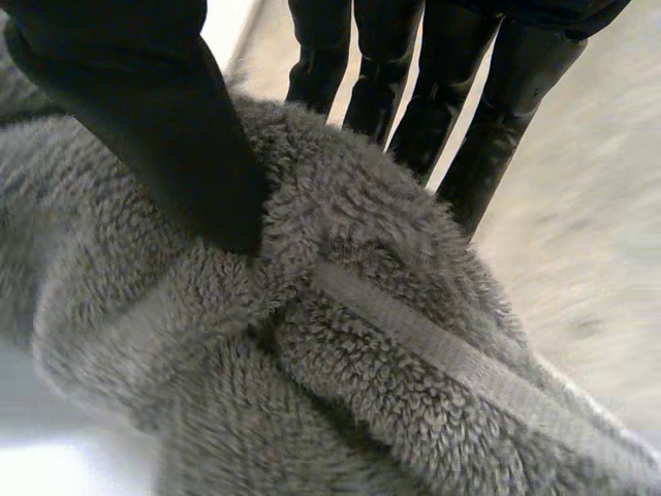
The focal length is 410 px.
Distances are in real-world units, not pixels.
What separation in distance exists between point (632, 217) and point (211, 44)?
748 mm

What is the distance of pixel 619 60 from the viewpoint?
18.17 inches

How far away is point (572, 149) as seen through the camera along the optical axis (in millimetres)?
491

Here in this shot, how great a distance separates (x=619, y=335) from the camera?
468mm

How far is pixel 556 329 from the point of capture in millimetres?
506

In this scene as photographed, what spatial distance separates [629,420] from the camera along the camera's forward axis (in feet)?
1.521

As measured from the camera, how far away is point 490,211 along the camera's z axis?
0.551 meters

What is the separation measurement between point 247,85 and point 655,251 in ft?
2.406

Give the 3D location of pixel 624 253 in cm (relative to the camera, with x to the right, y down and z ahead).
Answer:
(34.3, 1.0, 46.4)

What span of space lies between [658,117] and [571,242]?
0.525ft

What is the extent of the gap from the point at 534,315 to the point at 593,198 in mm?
159

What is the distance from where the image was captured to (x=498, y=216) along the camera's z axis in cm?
54.5

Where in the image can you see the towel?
(342, 362)

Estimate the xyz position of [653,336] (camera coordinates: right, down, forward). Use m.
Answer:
(0.365, 0.103, 0.450)

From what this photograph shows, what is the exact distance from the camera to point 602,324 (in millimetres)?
477
